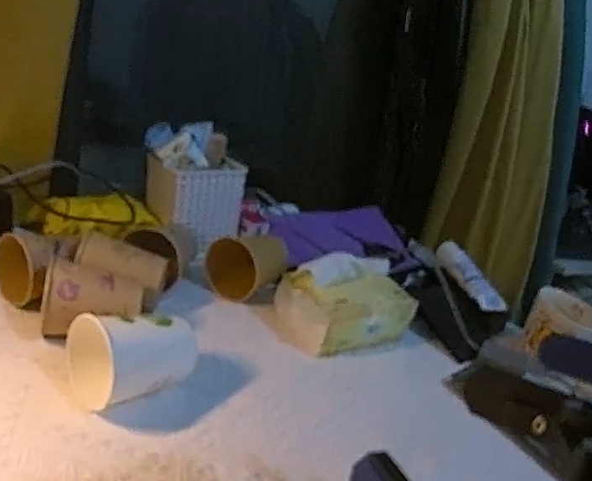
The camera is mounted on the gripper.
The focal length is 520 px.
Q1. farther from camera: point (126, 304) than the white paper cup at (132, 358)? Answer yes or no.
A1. Yes

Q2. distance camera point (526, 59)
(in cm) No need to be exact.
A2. 107 centimetres

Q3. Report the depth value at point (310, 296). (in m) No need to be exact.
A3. 0.48 metres

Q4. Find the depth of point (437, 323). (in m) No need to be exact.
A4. 0.55 metres

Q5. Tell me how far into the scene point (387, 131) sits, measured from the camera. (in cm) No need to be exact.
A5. 116 centimetres

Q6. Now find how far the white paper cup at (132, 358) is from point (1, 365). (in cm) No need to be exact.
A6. 13 centimetres

